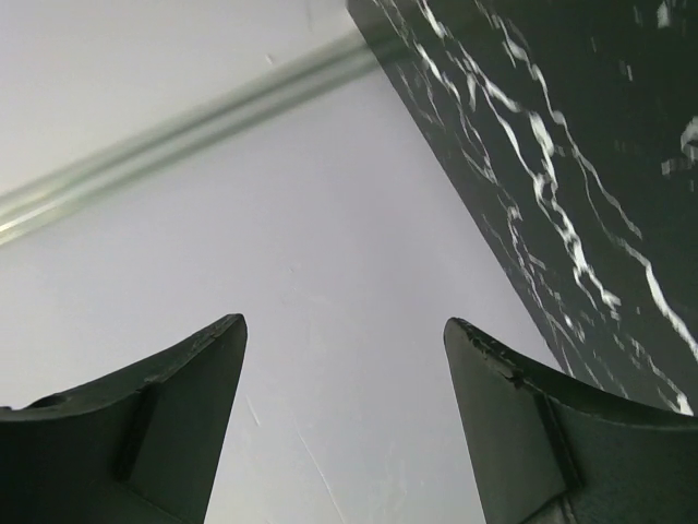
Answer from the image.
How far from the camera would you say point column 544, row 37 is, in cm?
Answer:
I'd say 18.4 cm.
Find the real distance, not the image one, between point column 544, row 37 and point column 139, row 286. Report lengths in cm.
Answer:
It comes to 39.7 cm.
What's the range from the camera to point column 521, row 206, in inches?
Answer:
Approximately 10.7 in.
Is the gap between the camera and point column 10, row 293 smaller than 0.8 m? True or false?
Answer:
True
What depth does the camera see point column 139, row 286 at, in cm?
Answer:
Roughly 42.0 cm from the viewpoint.
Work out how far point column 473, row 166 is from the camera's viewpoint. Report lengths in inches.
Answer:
It's roughly 12.2 in from the lens.
